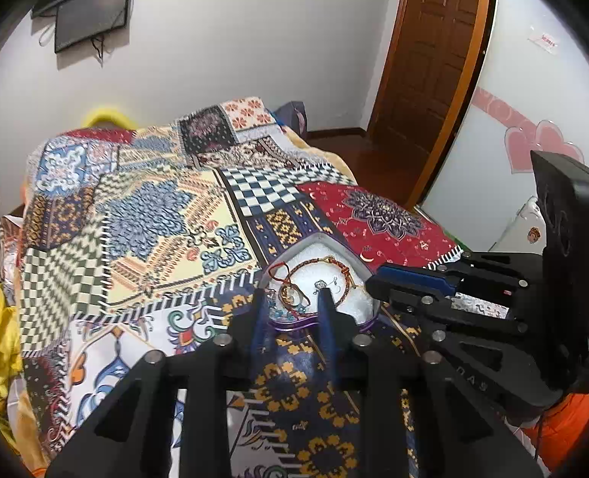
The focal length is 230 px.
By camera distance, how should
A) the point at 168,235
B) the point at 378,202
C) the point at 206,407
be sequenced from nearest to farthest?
the point at 206,407 → the point at 168,235 → the point at 378,202

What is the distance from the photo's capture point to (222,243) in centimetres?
24.1

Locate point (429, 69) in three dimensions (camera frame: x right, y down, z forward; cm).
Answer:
(101.2, -126.6, 117.9)

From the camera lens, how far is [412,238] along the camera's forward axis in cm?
26.5

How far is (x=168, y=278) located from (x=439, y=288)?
0.759 feet

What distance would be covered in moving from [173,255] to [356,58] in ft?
6.488

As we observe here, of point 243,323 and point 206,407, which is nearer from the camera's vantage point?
point 206,407

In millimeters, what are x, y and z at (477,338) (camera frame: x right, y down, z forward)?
(89, 49, 79)

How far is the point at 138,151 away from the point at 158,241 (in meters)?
0.323

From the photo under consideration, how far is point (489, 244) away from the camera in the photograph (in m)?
0.868

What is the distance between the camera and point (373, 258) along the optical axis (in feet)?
0.793

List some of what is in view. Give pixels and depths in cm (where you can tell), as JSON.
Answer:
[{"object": "heart-shaped tin", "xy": [363, 267], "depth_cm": 19.7}, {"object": "bedspread", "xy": [160, 228], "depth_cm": 23.6}, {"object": "red braided bracelet", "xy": [312, 263]}, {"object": "wooden door", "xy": [425, 69], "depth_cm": 120.0}, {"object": "silver earring", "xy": [321, 283]}]

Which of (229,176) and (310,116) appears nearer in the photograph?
(229,176)

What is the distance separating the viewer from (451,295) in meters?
0.120

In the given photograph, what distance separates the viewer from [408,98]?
146.0 centimetres

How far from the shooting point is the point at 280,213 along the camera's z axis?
282 millimetres

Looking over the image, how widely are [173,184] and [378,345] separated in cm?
30.9

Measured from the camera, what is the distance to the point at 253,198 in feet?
0.968
